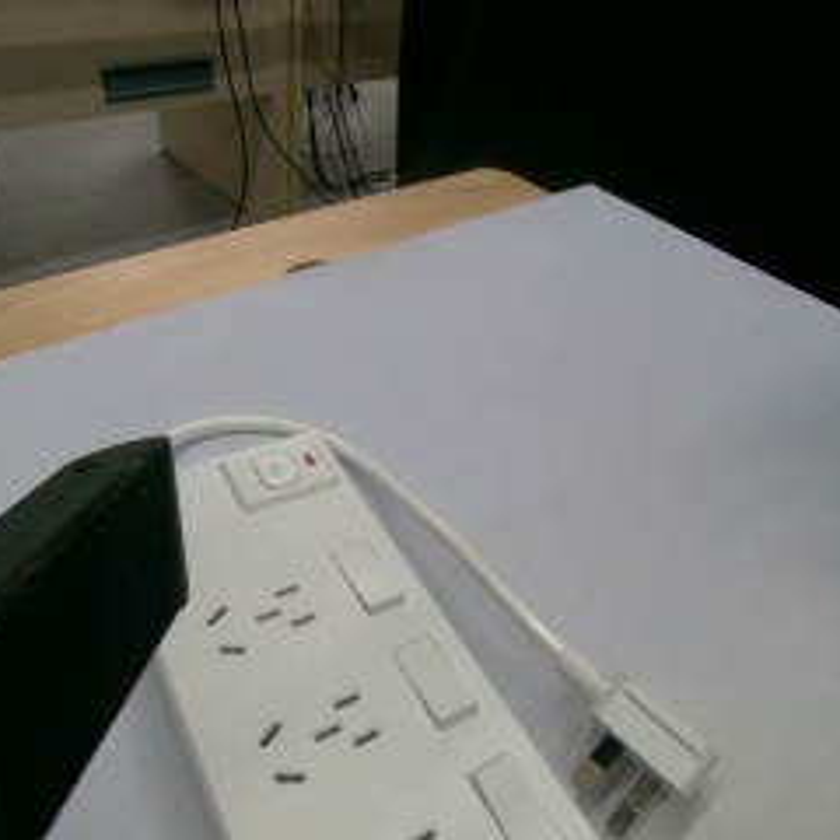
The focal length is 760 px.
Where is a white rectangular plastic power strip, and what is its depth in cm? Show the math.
Location: (355, 740)
Edge pixels: (204, 781), (442, 614)
Span in the image = √((442 − 204)² + (781 − 614)²) = 291 px
Real span ≈ 8.6 cm
Depth = focal length × real span / span in the image = 760 × 8.6 / 291 = 22.5 cm
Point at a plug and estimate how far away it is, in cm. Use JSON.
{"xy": [649, 743], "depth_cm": 21.6}
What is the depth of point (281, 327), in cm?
40.5
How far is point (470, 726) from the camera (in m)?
0.22
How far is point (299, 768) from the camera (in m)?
0.21
